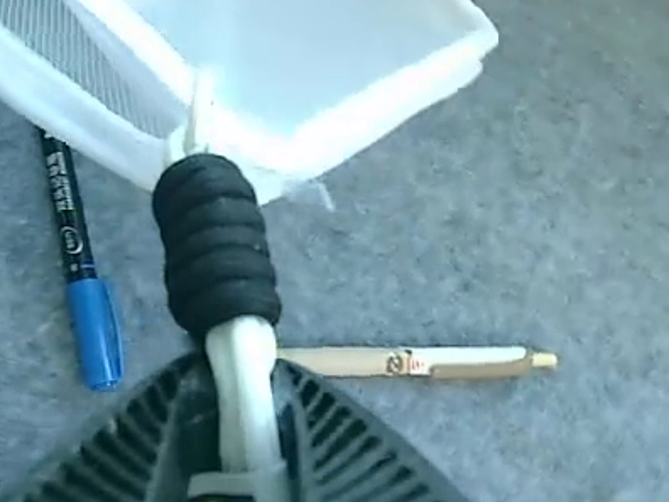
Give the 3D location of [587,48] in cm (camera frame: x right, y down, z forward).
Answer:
(12.4, -10.0, 38.2)

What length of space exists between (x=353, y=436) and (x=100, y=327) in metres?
0.191

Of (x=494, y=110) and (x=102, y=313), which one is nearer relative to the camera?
(x=102, y=313)

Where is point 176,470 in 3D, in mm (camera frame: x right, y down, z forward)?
(-23, 31, 109)

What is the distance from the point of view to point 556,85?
0.372 metres

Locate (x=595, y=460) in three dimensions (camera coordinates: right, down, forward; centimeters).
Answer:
(10.9, 8.8, 33.2)

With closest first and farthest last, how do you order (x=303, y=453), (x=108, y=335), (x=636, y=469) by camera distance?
(x=303, y=453) → (x=108, y=335) → (x=636, y=469)

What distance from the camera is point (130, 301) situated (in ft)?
0.956

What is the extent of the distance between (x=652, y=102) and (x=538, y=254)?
0.106m

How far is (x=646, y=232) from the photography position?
0.369m

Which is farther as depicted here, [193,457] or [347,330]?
[347,330]

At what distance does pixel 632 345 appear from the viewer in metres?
0.353

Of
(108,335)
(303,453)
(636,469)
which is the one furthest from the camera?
(636,469)

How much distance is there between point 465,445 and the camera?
319 mm

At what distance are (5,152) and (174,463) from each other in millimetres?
219

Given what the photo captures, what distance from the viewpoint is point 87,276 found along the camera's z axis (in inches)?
11.09

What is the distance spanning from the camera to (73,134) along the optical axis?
0.536 ft

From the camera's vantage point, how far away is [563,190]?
1.183 ft

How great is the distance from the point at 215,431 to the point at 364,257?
210mm

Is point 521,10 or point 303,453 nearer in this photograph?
point 303,453

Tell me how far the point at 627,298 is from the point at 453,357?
96 mm

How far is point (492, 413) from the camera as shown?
325 mm
